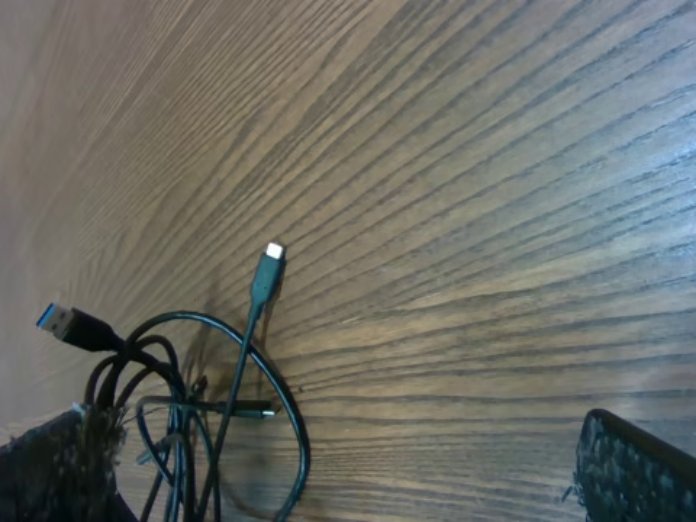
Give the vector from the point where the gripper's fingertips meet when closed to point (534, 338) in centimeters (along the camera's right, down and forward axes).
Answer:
(6.1, -0.9, 6.0)

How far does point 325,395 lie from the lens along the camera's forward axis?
0.226 metres

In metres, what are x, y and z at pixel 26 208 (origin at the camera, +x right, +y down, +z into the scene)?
(-0.388, -0.064, 0.567)

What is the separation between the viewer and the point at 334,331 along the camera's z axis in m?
0.219

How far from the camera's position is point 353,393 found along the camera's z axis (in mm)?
213

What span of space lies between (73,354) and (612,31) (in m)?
0.521

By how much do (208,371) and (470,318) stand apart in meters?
0.191

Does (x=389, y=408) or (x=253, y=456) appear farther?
(x=253, y=456)

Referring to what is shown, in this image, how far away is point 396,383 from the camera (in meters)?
0.196

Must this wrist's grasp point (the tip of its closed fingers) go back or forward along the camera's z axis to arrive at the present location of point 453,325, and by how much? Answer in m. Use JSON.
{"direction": "forward", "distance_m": 0.081}

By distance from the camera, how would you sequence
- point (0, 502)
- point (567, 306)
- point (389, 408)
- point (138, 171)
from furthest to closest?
1. point (138, 171)
2. point (389, 408)
3. point (567, 306)
4. point (0, 502)

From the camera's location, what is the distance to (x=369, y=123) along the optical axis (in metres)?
0.197

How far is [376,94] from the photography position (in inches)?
7.64

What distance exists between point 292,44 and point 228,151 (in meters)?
0.073

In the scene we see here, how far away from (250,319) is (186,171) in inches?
4.47

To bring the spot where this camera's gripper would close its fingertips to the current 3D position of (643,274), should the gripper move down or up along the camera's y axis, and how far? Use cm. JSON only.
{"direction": "up", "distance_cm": 3.0}

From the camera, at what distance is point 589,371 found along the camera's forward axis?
0.144 meters

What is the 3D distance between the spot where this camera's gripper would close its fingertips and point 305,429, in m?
0.152

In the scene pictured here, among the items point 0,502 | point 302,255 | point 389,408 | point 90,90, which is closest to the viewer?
point 0,502

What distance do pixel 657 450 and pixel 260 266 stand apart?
19.9 cm

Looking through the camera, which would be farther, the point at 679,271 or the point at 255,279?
the point at 255,279

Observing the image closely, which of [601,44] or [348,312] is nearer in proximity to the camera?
[601,44]

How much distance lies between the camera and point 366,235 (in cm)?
20.2

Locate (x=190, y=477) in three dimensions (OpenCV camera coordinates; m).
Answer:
(-0.091, 0.126, 0.273)

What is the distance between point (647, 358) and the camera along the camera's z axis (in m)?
0.133

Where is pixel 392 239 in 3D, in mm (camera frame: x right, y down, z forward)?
(18, -9, 193)

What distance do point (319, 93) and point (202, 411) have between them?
0.692 feet
